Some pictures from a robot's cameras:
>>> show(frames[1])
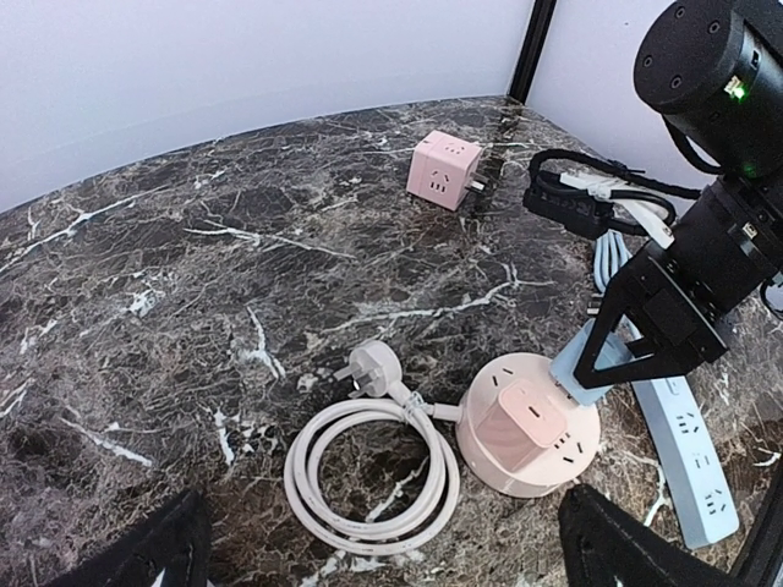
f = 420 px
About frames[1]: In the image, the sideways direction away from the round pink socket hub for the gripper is left.
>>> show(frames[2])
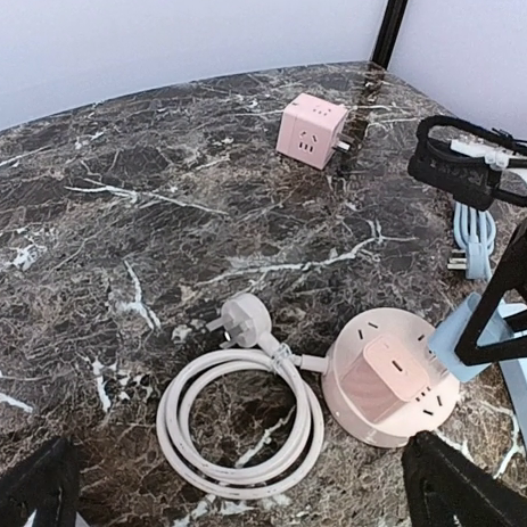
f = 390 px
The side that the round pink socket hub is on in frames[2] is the right.
